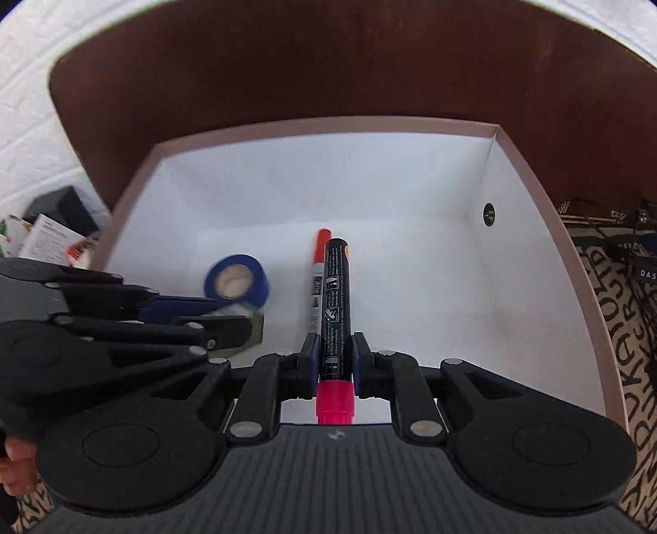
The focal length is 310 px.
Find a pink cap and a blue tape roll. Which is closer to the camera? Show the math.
Pink cap: at (335, 402), depth ≈ 11.7 cm
Blue tape roll: at (238, 281), depth ≈ 26.4 cm
Compare the depths: 11.7 < 26.4
Closer: pink cap
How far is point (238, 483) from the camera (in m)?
0.041
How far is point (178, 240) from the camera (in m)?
0.275
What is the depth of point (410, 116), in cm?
23.0
